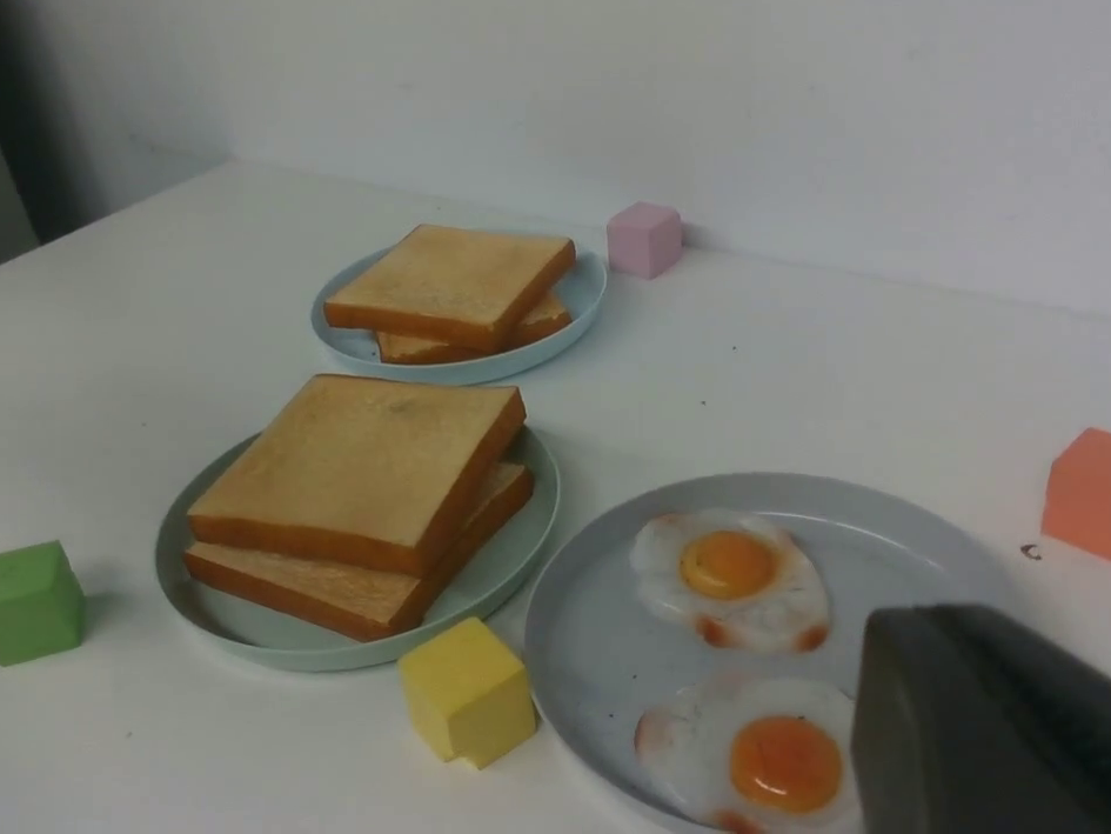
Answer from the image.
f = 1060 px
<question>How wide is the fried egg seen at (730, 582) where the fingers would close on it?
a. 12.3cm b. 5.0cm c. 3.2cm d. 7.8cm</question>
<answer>d</answer>
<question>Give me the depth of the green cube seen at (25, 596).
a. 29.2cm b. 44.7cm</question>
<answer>b</answer>
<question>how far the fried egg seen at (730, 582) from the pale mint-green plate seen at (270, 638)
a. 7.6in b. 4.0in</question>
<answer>a</answer>
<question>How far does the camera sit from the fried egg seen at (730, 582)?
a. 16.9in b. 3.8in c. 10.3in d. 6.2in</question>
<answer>a</answer>
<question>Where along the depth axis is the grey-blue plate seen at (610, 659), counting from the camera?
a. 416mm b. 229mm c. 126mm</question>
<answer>a</answer>
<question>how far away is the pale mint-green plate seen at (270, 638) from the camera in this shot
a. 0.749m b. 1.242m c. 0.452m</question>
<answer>c</answer>
